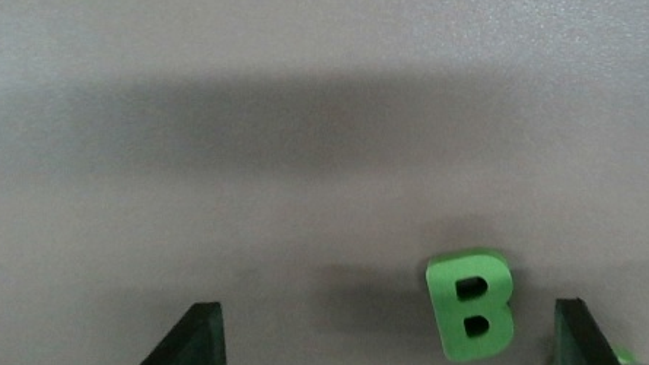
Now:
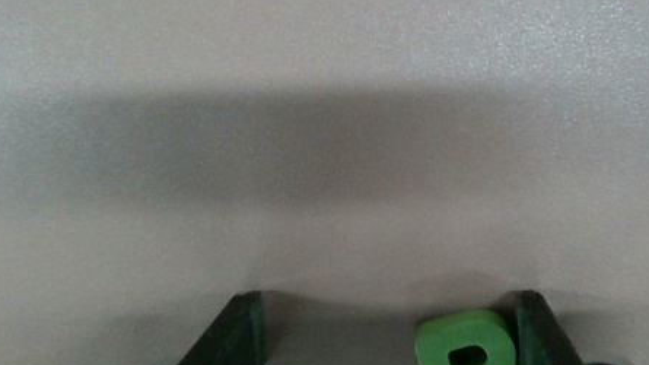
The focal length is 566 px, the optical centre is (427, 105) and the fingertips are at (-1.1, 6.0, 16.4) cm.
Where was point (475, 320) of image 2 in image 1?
[478, 255]
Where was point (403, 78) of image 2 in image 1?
[406, 48]
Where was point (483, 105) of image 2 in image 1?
[476, 71]
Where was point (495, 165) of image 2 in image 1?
[487, 123]
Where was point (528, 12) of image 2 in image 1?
out of view
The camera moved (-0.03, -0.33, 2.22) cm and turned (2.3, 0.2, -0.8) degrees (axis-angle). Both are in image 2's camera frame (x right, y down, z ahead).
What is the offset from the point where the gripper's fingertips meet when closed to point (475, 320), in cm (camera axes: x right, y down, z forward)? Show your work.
Same point in image 1: (478, 255)
Lens distortion: small
With the camera's turn undone = (478, 255) rotated by (-2.3, -0.2, 0.8) degrees = (474, 280)
Shift in y = 280 − 320 = -40 px
Pixels from centre = 280 − 105 = 175 px
Depth = (focal length × move down − pixels from centre × move ahead) ÷ shift = (566 × (-0.33) − 175 × 2.22) ÷ (-40) = (-186.78 − 388.5) ÷ (-40) = -575.28 ÷ (-40) = 14.4 cm
Right of the camera = (x − centre x) × depth ÷ focal length = (475 − 427) × 14.4 ÷ 566 = 1.2 cm
Down from the camera = (y − centre y) × depth ÷ focal length = (320 − 105) × 14.4 ÷ 566 = 5.5 cm
From the fingertips = (right, down, depth) − fingertips = (1.2, 5.5, 14.4) − (-1.1, 6.0, 16.4) = (2.3, -0.5, -2.0) cm
Is that point where the fingertips would close? maybe
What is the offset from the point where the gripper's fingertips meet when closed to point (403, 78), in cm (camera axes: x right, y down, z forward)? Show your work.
Same point in image 1: (406, 48)
Lens distortion: small
With the camera's turn undone = (406, 48) rotated by (-2.3, -0.2, 0.8) degrees = (405, 71)
Shift in y = 71 − 78 = -7 px, too small to triangulate
Estimated depth ≈ 14.8 cm
Right of the camera = (x − centre x) × depth ÷ focal length = (403 − 427) × 14.8 ÷ 566 = -0.6 cm
Down from the camera = (y − centre y) × depth ÷ focal length = (78 − 105) × 14.8 ÷ 566 = -0.7 cm
From the fingertips = (right, down, depth) − fingertips = (-0.6, -0.7, 14.8) − (-1.1, 6.0, 16.4) = (0.5, -6.7, -1.6) cm
Is that point where the fingertips would close? no
